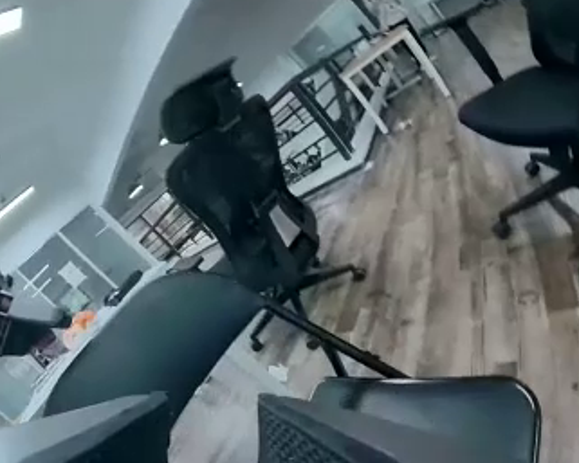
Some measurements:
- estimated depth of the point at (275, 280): 108 cm
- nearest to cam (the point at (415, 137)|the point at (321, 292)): the point at (321, 292)
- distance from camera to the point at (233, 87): 80 cm
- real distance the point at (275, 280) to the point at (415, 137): 183 cm
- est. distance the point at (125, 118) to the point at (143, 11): 141 cm
